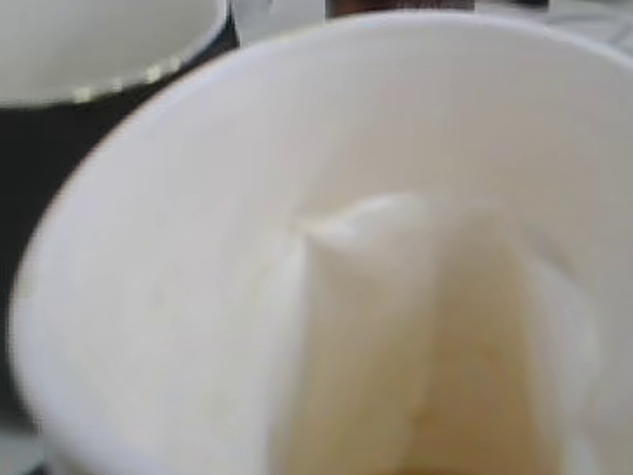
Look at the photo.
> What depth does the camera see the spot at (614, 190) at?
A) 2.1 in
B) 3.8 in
B
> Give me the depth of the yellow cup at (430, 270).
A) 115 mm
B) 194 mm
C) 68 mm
A
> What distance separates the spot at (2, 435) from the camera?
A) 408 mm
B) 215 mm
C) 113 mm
B
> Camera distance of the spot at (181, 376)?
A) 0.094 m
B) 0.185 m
A
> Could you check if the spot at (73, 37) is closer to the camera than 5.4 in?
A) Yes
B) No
B
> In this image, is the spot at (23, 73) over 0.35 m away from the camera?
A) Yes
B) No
B
